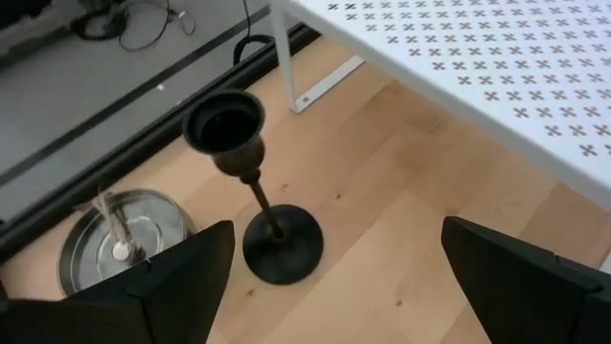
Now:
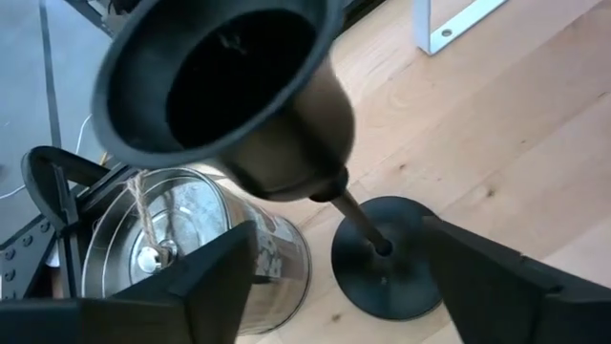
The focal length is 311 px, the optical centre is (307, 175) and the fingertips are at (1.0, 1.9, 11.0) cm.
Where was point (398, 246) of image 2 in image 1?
[287, 235]
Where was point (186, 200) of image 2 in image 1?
[144, 211]
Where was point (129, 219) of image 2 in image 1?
[91, 227]
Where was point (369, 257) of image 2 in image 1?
[271, 243]
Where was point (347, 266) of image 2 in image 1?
[254, 255]
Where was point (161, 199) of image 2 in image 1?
[119, 212]
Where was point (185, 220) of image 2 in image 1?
[145, 224]
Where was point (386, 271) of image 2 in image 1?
[281, 250]
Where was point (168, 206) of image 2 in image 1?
[124, 217]
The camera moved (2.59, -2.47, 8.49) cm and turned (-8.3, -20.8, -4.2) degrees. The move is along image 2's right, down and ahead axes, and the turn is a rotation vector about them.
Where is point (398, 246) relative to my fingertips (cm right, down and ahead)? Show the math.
Same point in image 1: (287, 235)
Lens distortion: small
Without the rotation = (287, 235) rotated by (8.3, 20.8, 4.2) degrees = (399, 193)
Shift in y = 193 - 246 = -53 px
Pixels from centre = 193 - 175 = 18 px
Depth = (focal length * move down - pixels from centre * move ahead) / shift = (311 * (-2.47) - 18 * 8.49) / (-53) = (-768.17 - 152.82) / (-53) = -920.99 / (-53) = 17.4 cm
Right of the camera = (x - centre x) * depth / focal length = (398 - 307) * 17.4 / 311 = 5.1 cm
Down from the camera = (y - centre y) * depth / focal length = (246 - 175) * 17.4 / 311 = 4.0 cm
From the fingertips = (right, down, depth) - fingertips = (5.1, 4.0, 17.4) - (1.0, 1.9, 11.0) = (4.1, 2.1, 6.4) cm
Between the fingers? no
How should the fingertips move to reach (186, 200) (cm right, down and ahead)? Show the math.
Same point in image 1: (144, 211)
Lens distortion: small
Without the rotation = (144, 211) rotated by (8.3, 20.8, 4.2) degrees = (270, 157)
Shift in x = 270 - 186 = 84 px
Pixels from centre = 270 - 307 = -37 px
Depth = (focal length * move right - pixels from centre * move ahead) / shift = (311 * 2.59 - (-37) * 8.49) / 84 = (805.49 - (-314.13)) / 84 = 1119.62 / 84 = 13.3 cm
Right of the camera = (x - centre x) * depth / focal length = (186 - 307) * 13.3 / 311 = -5.2 cm
Down from the camera = (y - centre y) * depth / focal length = (200 - 175) * 13.3 / 311 = 1.1 cm
From the fingertips = (right, down, depth) - fingertips = (-5.2, 1.1, 13.3) - (1.0, 1.9, 11.0) = (-6.2, -0.8, 2.3) cm
Between the fingers? no
